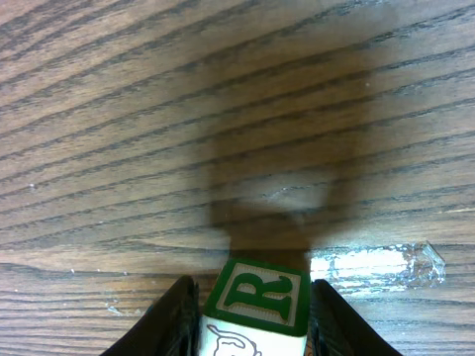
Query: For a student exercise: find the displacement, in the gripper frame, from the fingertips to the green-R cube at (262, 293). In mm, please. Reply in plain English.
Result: Roughly 1 mm to the right, 4 mm up and 4 mm back.
